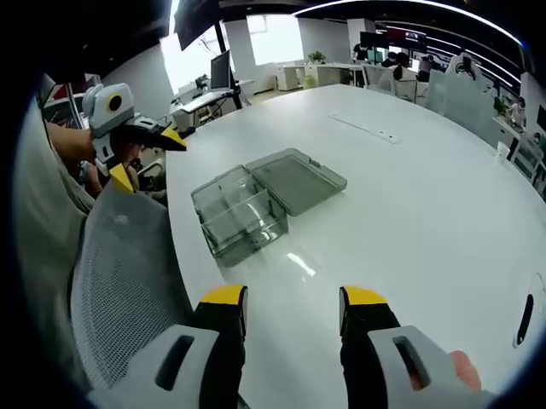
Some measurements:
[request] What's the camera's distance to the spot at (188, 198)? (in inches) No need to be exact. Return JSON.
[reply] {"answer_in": 15}
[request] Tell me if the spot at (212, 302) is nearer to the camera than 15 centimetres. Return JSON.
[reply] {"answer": true}
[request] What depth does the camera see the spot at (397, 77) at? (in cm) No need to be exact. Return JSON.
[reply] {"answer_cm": 138}
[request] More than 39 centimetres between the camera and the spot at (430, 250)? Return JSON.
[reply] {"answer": false}
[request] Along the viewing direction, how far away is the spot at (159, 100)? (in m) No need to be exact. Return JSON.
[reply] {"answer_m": 2.91}
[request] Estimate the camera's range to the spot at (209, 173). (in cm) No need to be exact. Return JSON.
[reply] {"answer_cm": 43}
